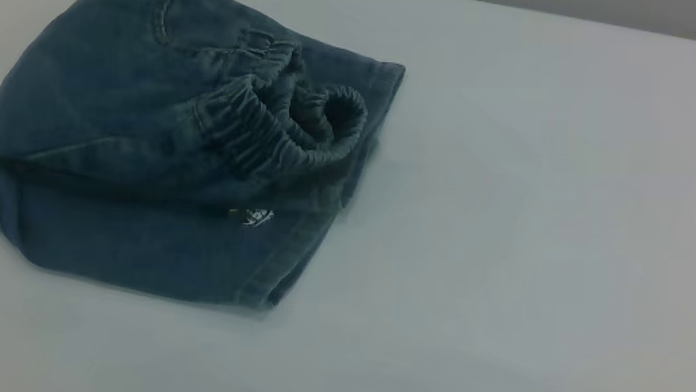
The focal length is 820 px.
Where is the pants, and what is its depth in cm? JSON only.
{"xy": [161, 170], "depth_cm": 54.3}
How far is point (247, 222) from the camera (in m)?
0.556
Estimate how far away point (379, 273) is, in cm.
54.7
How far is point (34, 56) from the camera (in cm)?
60.3
